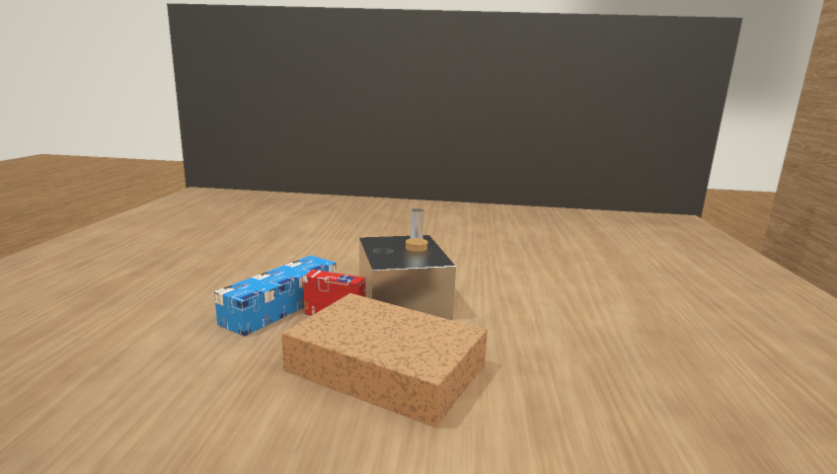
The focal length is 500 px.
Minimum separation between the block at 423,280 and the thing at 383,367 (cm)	1.2 centimeters
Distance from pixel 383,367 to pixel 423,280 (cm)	16.3 centimeters
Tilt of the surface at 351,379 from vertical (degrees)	0°
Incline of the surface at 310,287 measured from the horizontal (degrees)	90°
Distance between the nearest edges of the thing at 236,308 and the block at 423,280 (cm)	3.1 centimeters
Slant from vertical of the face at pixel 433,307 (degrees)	0°
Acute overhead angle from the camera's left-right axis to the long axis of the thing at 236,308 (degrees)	58°
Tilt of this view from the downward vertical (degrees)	73°
